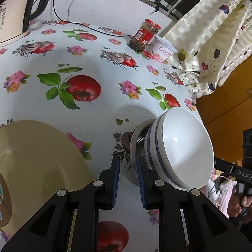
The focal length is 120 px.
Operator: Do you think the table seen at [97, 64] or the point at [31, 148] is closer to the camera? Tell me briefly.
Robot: Looks like the point at [31, 148].
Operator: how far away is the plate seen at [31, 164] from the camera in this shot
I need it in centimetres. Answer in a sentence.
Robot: That's 9.8 centimetres.
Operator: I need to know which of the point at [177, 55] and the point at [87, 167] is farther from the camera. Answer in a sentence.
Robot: The point at [177, 55] is farther.
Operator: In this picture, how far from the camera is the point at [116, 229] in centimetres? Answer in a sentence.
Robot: That's 12.2 centimetres.
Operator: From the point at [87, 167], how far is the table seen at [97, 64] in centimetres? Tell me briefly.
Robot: Somewhere around 23.1 centimetres.
